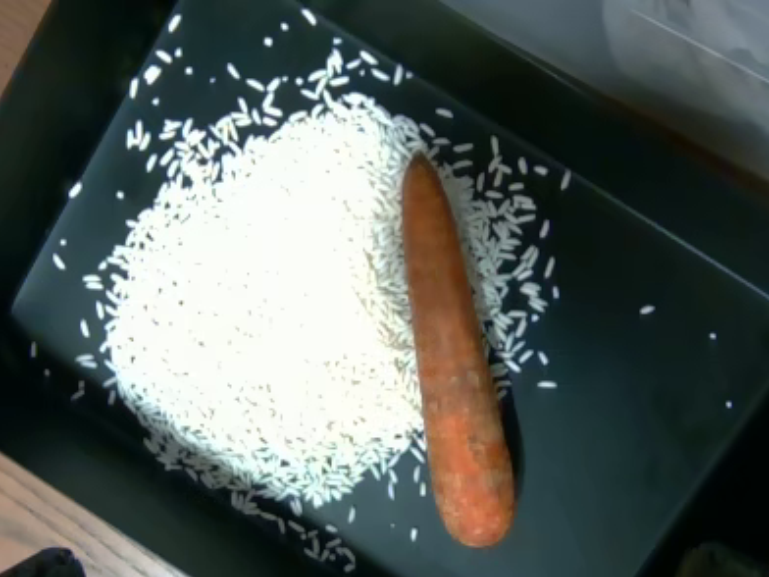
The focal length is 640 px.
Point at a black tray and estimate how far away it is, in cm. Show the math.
Pixel: (689, 440)
Edge pixels: (4, 98), (714, 539)
Span in pixels = √((714 - 4)² + (539 - 98)²) = 836 px
True span ≈ 26.8 cm
Depth = focal length · true span / span in pixels = 640 · 26.8 / 836 = 20.5 cm
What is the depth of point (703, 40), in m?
0.173
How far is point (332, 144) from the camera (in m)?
0.223
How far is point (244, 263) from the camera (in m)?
0.229
